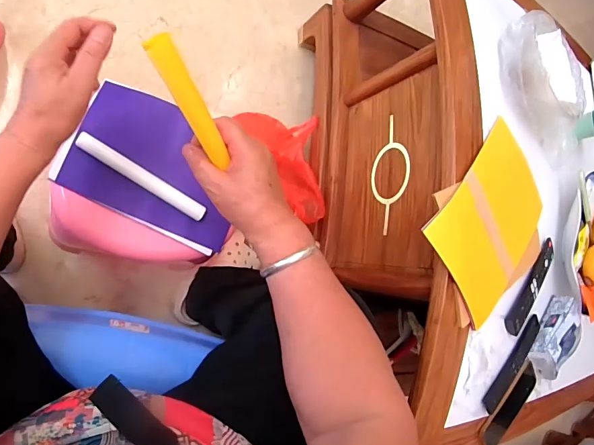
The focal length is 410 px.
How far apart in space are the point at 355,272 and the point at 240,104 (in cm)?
50.2

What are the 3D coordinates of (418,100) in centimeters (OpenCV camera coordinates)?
(20.7, -18.6, 63.1)

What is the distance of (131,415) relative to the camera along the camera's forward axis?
0.30 m

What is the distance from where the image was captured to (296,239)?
16.11 inches

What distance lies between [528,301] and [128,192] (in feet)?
2.10

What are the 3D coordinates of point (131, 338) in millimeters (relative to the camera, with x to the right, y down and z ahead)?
(-209, 158, 497)

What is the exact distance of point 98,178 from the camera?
523 millimetres

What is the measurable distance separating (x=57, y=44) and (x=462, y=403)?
26.39 inches

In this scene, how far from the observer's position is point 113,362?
0.46m

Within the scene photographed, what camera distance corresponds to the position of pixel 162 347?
1.694 ft

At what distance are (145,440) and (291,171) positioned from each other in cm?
63.0

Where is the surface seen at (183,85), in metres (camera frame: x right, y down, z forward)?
(-0.101, -0.127, 0.358)

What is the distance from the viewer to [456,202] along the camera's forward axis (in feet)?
1.62

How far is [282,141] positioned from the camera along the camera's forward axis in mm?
875

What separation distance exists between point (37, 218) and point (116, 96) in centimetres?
38.5

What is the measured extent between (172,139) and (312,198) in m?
0.32

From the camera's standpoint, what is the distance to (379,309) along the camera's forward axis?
2.937 feet

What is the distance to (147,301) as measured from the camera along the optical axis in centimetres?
83.3
